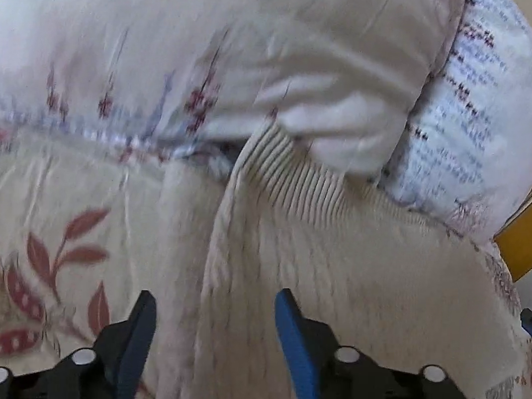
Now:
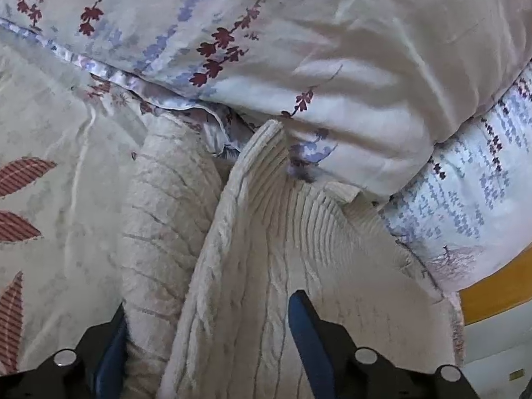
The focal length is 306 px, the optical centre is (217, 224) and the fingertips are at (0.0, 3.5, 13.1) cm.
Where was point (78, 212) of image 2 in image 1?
[134, 237]
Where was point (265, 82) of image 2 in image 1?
[239, 116]
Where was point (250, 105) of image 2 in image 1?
[234, 135]
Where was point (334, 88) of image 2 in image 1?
[293, 101]
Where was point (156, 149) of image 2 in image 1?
[170, 187]
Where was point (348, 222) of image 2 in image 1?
[350, 205]
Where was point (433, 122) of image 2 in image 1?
[392, 96]
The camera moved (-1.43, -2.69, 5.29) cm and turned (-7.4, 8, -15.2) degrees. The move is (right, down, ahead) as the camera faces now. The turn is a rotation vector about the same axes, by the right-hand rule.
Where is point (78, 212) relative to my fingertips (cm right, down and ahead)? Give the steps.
In image 1: (134, 237)
Lens distortion: small
Corrected for the turn = (134, 237) rotated by (7.4, -8, 15.2) degrees = (90, 168)
Shift in y = 168 - 212 = -44 px
Pixels from centre = 168 - 224 = -56 px
Depth = (focal length * move down - pixels from centre * move ahead) / shift = (306 * (-2.69) - (-56) * 5.29) / (-44) = (-823.14 - (-296.24)) / (-44) = -526.9 / (-44) = 12.0 cm
Right of the camera ≈ -5.9 cm
Down from the camera ≈ -0.5 cm
From the fingertips = (right, down, depth) - fingertips = (-5.9, -0.5, 12.0) - (0.0, 3.5, 13.1) = (-5.9, -4.0, -1.1) cm
Between the fingers? no
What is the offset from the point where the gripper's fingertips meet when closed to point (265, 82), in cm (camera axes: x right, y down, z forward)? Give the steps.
In image 1: (239, 116)
Lens distortion: large, but it has little effect on this depth
Corrected for the turn = (239, 116) rotated by (7.4, -8, 15.2) degrees = (231, 75)
Shift in x = 231 - 265 = -34 px
Pixels from centre = 231 - 217 = 14 px
Depth = (focal length * move right - pixels from centre * move ahead) / shift = (306 * (-1.43) - 14 * 5.29) / (-34) = (-437.58 - 74.06) / (-34) = -511.64 / (-34) = 15.0 cm
Right of the camera ≈ 2.5 cm
Down from the camera ≈ -7.5 cm
From the fingertips = (right, down, depth) - fingertips = (2.5, -7.5, 15.0) - (0.0, 3.5, 13.1) = (2.5, -11.0, 1.9) cm
Between the fingers? no
